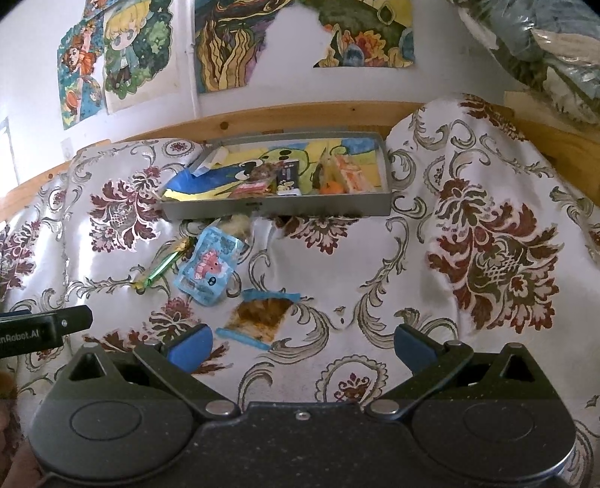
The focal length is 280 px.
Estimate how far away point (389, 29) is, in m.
0.46
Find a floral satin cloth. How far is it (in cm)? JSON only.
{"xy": [488, 243], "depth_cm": 23.6}
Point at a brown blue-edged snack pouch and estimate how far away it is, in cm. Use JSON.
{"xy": [263, 313], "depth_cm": 29.8}
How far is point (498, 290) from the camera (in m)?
0.20
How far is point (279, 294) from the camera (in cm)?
32.5
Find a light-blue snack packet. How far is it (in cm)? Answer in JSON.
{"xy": [207, 269], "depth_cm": 32.6}
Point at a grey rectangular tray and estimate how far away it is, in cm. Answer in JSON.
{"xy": [318, 204], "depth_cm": 36.1}
